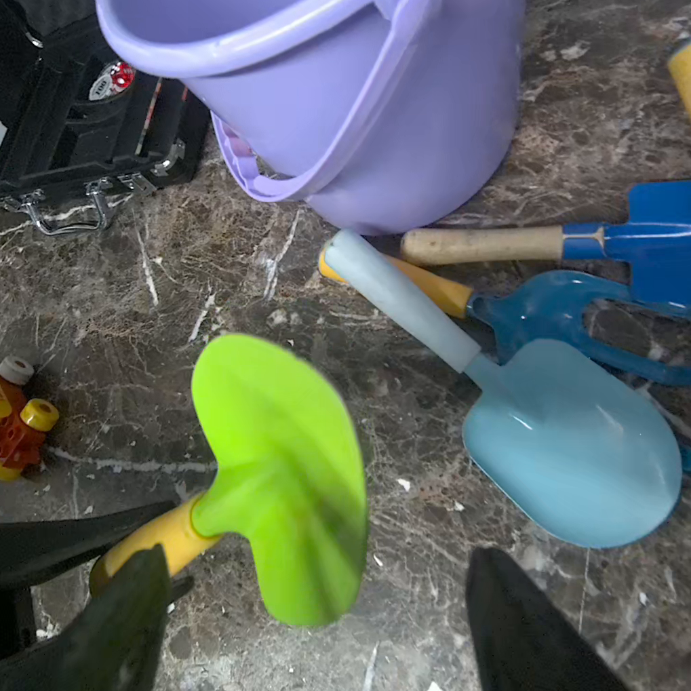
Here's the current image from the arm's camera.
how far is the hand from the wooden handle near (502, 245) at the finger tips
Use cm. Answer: 21.3 cm
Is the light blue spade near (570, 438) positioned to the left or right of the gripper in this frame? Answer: right
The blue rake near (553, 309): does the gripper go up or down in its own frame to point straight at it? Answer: down
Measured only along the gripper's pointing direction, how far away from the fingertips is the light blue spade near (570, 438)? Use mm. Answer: 111 mm
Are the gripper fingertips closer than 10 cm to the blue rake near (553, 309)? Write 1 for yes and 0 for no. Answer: 0
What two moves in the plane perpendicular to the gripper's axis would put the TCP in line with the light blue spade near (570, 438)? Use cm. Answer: right 12.5 cm; down 6.6 cm
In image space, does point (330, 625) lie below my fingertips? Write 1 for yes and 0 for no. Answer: 1
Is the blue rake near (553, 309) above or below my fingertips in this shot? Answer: above
